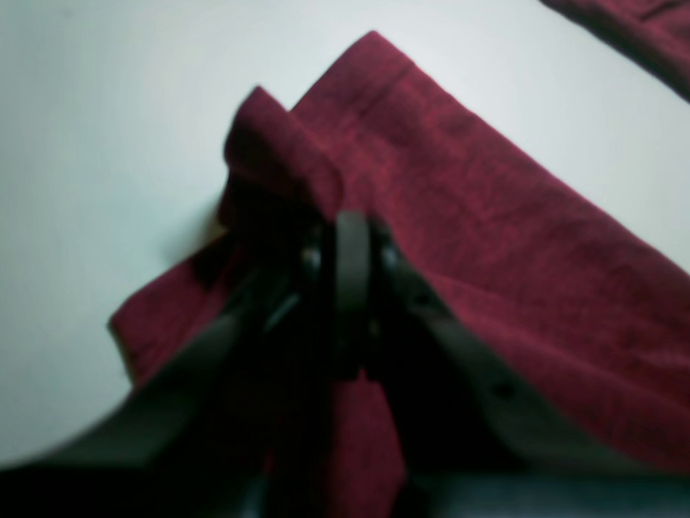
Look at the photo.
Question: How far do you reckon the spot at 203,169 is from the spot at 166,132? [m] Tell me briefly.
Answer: Estimated: 0.020 m.

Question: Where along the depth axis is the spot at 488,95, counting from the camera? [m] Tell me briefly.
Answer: Somewhere near 0.181 m.

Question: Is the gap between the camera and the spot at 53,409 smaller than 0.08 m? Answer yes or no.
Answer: No

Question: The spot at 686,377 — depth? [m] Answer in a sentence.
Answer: It's about 0.157 m away.

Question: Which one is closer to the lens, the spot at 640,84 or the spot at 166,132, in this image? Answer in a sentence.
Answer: That would be the spot at 166,132.

